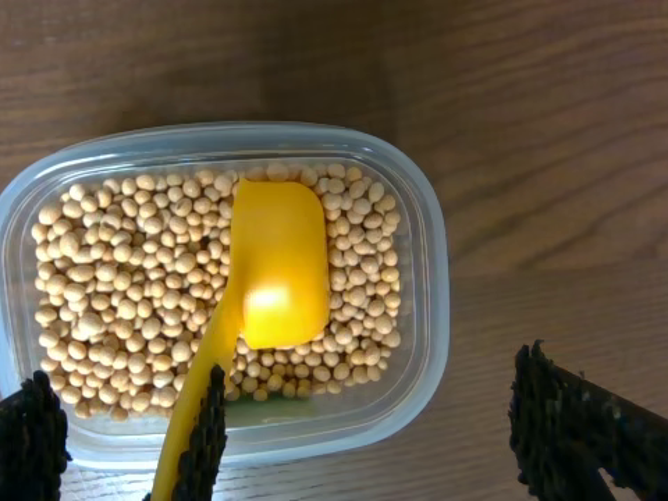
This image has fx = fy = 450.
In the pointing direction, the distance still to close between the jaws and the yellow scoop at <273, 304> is 57mm.
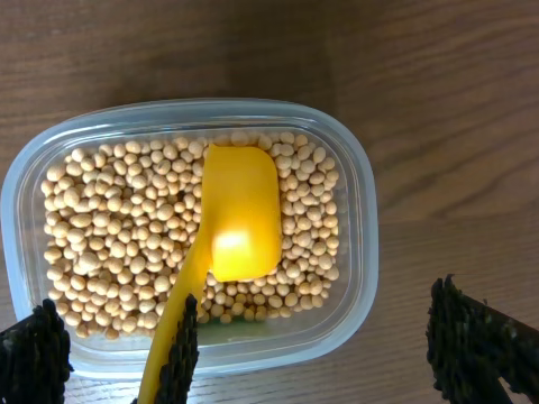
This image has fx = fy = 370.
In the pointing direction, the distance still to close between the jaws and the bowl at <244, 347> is 50mm.
